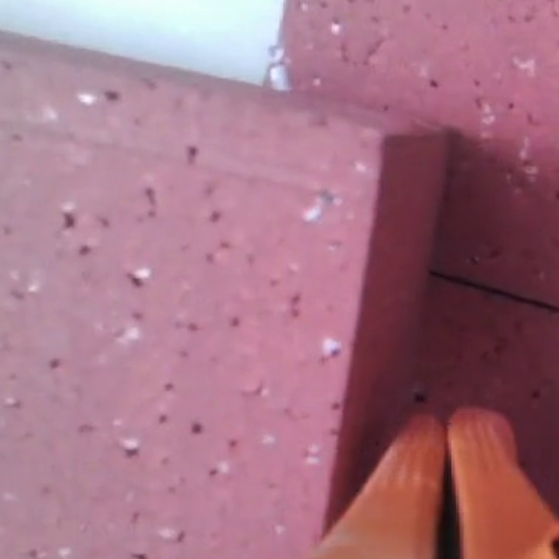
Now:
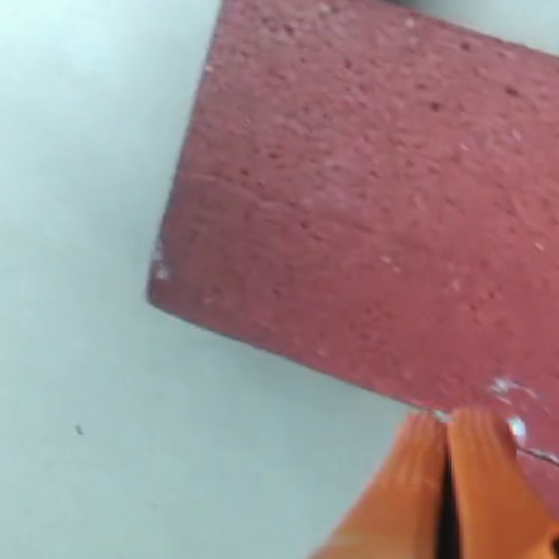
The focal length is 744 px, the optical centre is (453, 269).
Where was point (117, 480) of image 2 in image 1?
out of view
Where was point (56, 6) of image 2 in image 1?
out of view
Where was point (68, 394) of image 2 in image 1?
out of view
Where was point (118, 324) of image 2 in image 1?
out of view
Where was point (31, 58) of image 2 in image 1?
out of view
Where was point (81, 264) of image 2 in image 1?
out of view
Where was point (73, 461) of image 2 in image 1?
out of view
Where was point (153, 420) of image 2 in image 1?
out of view
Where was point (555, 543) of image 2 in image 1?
on the gripper
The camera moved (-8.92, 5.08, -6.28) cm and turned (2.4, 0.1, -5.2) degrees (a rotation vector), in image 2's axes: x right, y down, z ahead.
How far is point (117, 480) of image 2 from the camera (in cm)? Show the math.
In image 1: out of view, so can't triangulate
Depth ≈ 32.2 cm
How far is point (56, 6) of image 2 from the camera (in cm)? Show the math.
In image 1: out of view, so can't triangulate
Depth ≈ 29.3 cm
